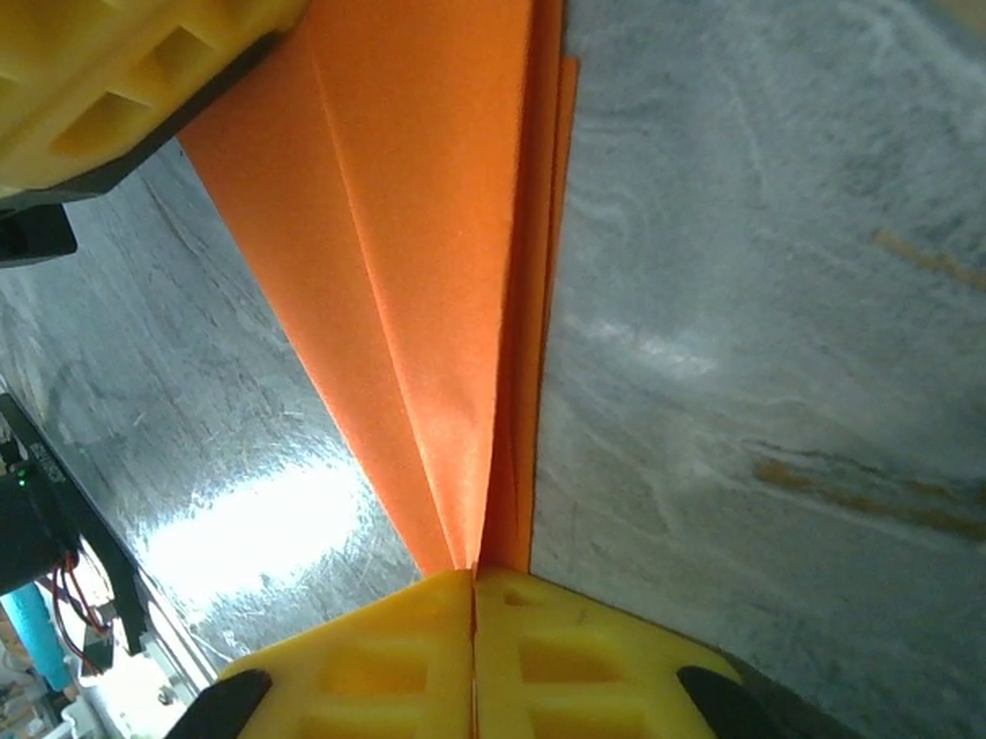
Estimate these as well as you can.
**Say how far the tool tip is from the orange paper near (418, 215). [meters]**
The fingertips are 0.056 meters from the orange paper near (418, 215).

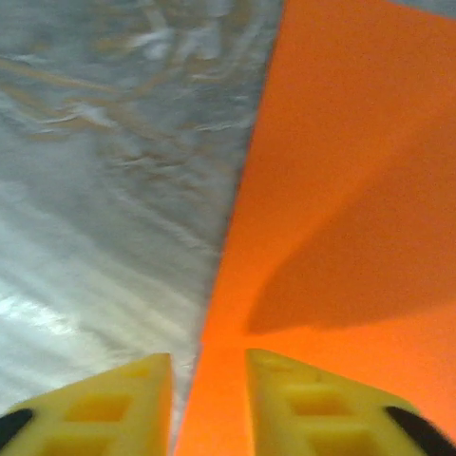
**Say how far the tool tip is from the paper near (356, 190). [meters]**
The fingertips are 0.062 meters from the paper near (356, 190).

